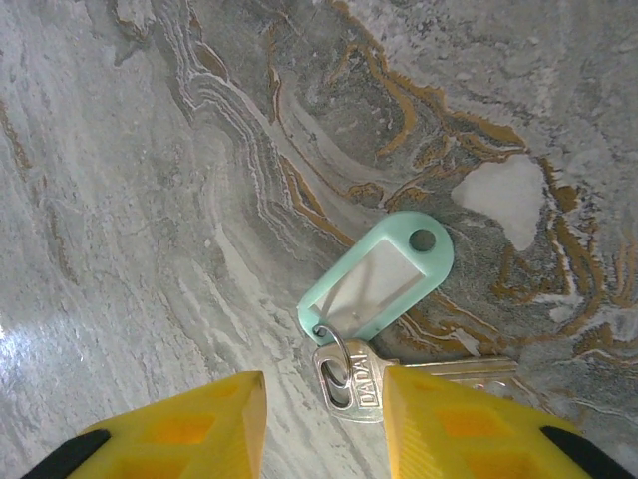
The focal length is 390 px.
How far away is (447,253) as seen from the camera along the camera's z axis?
0.310ft

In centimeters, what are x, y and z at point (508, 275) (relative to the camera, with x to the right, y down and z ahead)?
(4.4, 0.8, 9.1)

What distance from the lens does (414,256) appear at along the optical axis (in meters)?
0.10

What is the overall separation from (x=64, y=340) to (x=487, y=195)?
17.9 centimetres

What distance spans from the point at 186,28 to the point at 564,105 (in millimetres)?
110

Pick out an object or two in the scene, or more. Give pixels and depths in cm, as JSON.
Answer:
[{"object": "key", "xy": [351, 384], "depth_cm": 11.1}, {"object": "marbled tabletop", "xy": [150, 200], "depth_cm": 13.8}, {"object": "mint-green tag", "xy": [384, 274], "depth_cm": 10.0}]

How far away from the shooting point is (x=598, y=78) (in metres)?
0.08

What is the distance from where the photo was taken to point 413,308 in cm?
10.2

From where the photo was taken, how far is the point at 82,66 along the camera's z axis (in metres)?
0.14

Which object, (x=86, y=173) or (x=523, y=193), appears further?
(x=86, y=173)

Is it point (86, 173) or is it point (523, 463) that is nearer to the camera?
point (523, 463)

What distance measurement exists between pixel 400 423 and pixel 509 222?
5.1 cm

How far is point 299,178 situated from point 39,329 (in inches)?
5.91

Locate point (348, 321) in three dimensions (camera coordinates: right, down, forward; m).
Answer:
(0.008, 0.023, 0.108)

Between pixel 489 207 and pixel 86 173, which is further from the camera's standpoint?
pixel 86 173

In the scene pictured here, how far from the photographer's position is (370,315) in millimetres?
105

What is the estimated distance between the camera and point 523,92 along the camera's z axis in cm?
8.6

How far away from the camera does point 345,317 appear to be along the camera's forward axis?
0.11 meters
